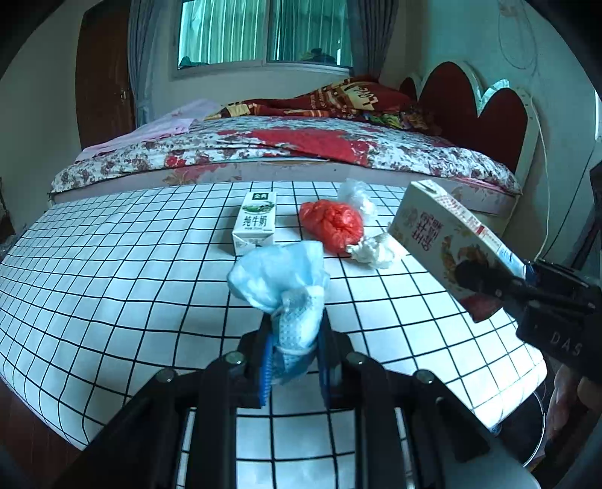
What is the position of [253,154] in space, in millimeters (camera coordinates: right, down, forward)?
(-102, -256, 531)

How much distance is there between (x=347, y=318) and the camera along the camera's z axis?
0.743ft

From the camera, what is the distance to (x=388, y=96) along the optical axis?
1.073 m

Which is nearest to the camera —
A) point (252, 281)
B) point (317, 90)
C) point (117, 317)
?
point (252, 281)

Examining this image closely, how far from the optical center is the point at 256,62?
4.569 ft

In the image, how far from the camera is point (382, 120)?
1.118 m

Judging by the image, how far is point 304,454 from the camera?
0.404ft

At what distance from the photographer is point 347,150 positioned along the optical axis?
548mm

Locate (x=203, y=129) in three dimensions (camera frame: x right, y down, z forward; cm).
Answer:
(-34.8, -49.0, 74.2)

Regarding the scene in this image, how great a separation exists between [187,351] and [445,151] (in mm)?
867

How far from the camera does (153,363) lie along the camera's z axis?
0.564 ft

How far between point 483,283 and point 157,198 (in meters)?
0.554

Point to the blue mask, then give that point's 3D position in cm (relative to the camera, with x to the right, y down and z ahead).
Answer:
(280, 278), at (-0.6, 1.0, 10.4)

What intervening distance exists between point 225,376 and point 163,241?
31.9 centimetres

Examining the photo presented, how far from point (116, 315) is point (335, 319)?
0.253 m

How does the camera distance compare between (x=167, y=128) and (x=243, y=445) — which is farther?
(x=167, y=128)

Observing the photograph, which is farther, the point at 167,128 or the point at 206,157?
the point at 167,128

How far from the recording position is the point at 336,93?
1.304 meters
